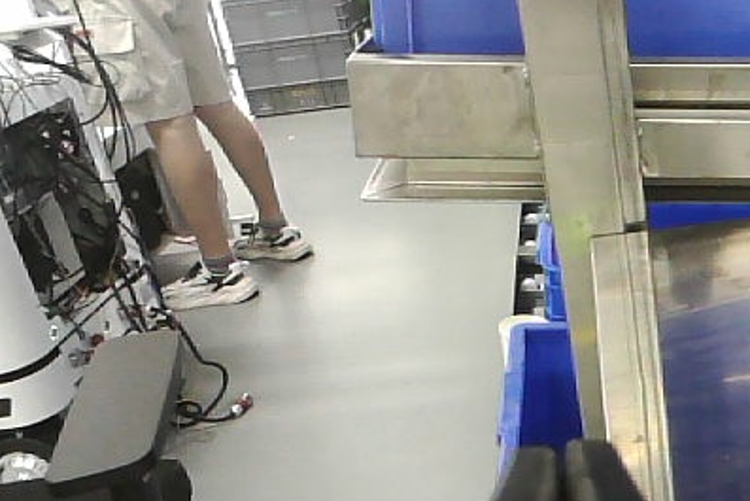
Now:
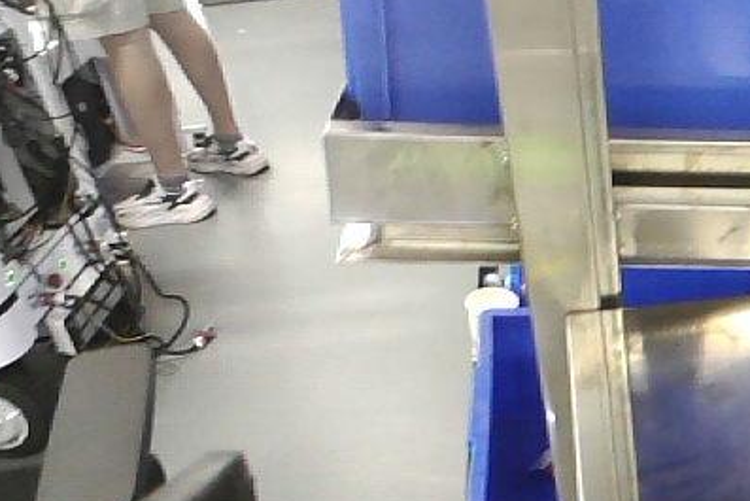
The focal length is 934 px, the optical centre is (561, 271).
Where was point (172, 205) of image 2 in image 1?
[217, 286]
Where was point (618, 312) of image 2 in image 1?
[643, 234]
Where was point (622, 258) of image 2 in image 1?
[646, 180]
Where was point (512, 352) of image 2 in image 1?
[545, 368]
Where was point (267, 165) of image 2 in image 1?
[310, 251]
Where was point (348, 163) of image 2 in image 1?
[372, 91]
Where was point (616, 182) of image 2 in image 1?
[639, 104]
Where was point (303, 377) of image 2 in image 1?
[337, 440]
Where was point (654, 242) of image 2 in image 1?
[679, 160]
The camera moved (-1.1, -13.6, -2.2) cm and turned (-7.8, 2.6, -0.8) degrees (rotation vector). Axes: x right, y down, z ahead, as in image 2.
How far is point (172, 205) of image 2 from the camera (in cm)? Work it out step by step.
In image 1: (217, 286)
Lens distortion: small
With the camera's turn undone = (217, 286) rotated by (7.8, -2.6, 0.8) degrees = (166, 152)
Disparity in y = 152 - 205 = -53 px
Pixels from centre = 152 - 271 = -119 px
Depth = (focal length × move down - pixels from centre × move ahead) / disparity = (934 × (-13.6) - (-119) × (-2.2)) / (-53) = (-12702.4 - 261.8) / (-53) = -12964.2 / (-53) = 244.6 cm
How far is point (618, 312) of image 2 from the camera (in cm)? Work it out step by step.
In image 1: (643, 234)
Lens distortion: small
With the camera's turn undone = (643, 234) rotated by (7.8, -2.6, 0.8) degrees = (603, 106)
Disparity in y = 106 - 312 = -206 px
Pixels from centre = 106 - 271 = -165 px
Depth = (focal length × move down - pixels from centre × move ahead) / disparity = (934 × (-13.6) - (-165) × (-2.2)) / (-206) = (-12702.4 - 363) / (-206) = -13065.4 / (-206) = 63.4 cm
